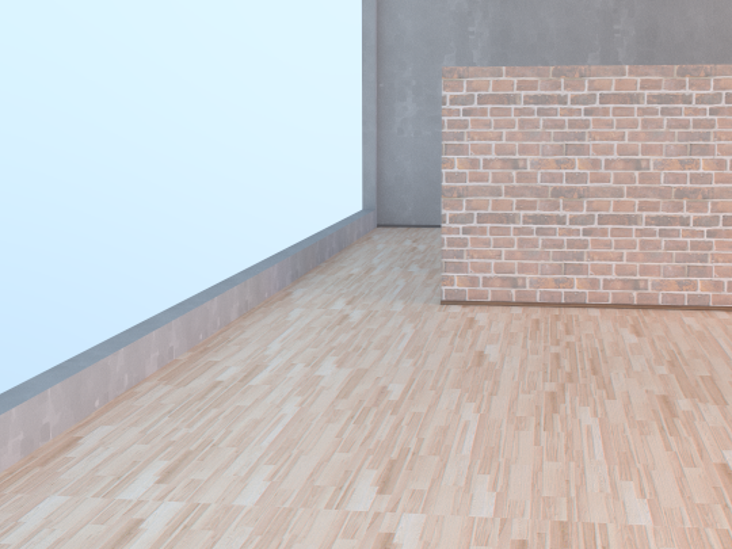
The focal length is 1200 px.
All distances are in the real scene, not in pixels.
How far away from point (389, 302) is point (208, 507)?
9.42ft

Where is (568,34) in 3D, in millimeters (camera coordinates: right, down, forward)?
(1479, -1751, 8703)

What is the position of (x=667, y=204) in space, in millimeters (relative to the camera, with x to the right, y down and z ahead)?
(1303, -306, 5193)

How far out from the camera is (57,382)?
322 centimetres

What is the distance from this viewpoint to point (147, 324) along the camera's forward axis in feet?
13.5

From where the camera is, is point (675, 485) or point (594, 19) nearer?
point (675, 485)

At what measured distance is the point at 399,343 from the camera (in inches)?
177

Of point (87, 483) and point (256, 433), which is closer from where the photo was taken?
point (87, 483)

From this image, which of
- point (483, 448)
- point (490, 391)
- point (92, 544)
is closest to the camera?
point (92, 544)

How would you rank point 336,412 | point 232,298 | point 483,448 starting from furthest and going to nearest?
point 232,298 → point 336,412 → point 483,448

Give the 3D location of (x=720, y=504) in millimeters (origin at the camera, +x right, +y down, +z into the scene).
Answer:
(772, 500, 2652)

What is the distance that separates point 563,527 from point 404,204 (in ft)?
21.7

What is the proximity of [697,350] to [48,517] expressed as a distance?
8.49ft

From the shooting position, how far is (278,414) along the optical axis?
345 centimetres

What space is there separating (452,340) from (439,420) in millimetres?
1190

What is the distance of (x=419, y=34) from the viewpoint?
8860 millimetres

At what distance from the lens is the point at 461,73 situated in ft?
17.2

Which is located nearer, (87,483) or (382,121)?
(87,483)

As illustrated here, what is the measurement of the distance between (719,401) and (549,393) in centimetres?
50

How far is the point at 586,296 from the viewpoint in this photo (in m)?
5.30

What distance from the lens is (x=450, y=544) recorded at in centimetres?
242

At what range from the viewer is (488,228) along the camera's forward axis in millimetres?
5323

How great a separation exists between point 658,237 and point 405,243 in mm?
2903
